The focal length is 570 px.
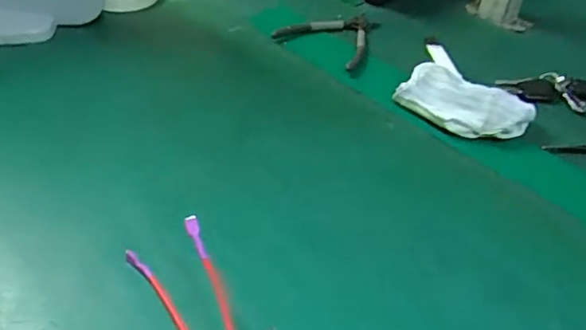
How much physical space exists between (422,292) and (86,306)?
23.3 centimetres

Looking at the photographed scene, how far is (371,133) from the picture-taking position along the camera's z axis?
54.2cm

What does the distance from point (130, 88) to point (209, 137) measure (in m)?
0.124

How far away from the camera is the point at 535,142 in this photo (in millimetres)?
560

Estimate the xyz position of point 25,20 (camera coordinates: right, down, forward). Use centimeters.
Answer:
(-29.3, -15.8, 62.1)

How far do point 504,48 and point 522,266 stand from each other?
0.392 metres

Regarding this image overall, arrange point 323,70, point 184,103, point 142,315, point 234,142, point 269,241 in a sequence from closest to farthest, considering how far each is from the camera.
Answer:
point 142,315 < point 269,241 < point 234,142 < point 184,103 < point 323,70

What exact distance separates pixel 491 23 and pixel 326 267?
1.665 feet

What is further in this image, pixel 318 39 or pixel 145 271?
pixel 318 39

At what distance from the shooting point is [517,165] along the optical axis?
53.7cm

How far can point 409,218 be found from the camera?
18.20 inches

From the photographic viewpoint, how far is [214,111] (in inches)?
21.49

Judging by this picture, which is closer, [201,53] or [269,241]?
[269,241]

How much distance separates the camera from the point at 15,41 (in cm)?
60.2

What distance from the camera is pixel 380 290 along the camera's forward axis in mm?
405

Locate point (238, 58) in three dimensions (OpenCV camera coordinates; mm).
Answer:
(-60, -117, 621)

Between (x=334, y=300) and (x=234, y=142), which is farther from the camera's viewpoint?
(x=234, y=142)

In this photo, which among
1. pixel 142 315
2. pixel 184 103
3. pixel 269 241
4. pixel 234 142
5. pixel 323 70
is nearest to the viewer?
pixel 142 315

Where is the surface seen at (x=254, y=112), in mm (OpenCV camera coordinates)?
(-37, -50, 541)

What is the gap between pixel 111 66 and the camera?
0.610 metres

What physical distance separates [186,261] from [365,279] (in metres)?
0.129

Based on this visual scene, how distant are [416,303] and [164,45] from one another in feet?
1.355

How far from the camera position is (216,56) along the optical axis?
62.4cm
